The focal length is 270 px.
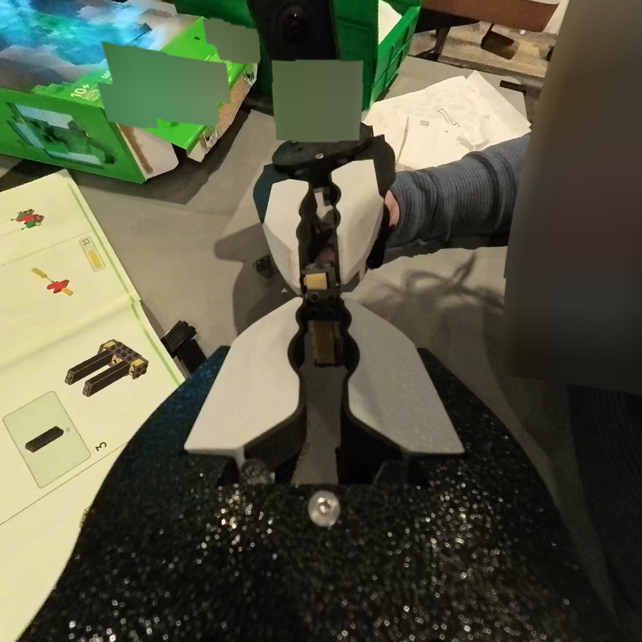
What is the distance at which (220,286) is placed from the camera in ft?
0.837

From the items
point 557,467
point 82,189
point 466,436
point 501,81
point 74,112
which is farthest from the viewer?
point 501,81

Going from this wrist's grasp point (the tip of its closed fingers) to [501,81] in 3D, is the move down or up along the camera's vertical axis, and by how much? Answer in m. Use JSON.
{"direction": "up", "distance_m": 0.417}

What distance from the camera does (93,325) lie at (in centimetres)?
21.5

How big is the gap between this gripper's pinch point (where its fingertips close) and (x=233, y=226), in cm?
19.6

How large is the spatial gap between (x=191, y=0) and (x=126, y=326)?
431 mm

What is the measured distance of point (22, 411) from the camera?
0.182m

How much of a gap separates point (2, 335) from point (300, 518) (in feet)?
0.989

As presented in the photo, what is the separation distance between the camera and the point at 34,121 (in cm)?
25.7

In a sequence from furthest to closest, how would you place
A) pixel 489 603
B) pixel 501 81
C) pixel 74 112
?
pixel 501 81
pixel 74 112
pixel 489 603

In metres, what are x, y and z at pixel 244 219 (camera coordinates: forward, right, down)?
(0.294, -0.083, -0.111)

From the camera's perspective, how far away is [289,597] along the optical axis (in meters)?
0.040

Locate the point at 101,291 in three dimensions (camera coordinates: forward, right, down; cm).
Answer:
(23.9, -19.5, -2.6)

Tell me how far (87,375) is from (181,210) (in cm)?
18.8

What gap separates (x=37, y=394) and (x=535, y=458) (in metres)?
0.368

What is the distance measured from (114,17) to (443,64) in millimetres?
513

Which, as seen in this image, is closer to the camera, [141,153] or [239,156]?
[141,153]

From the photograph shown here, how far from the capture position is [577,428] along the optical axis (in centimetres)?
21.8

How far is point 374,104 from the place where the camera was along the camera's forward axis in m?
0.369

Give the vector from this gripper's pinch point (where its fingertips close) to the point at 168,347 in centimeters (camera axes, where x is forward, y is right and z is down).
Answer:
(7.4, -12.3, 3.0)

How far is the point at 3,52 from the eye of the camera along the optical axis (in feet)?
0.851

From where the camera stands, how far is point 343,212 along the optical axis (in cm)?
14.1

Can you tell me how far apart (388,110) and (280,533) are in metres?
0.466

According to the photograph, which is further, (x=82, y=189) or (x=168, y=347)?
(x=82, y=189)

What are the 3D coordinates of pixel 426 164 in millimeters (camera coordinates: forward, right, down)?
(337, 132, -196)

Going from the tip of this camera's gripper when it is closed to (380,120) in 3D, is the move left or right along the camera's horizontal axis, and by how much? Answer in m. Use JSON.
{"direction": "right", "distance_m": 0.080}
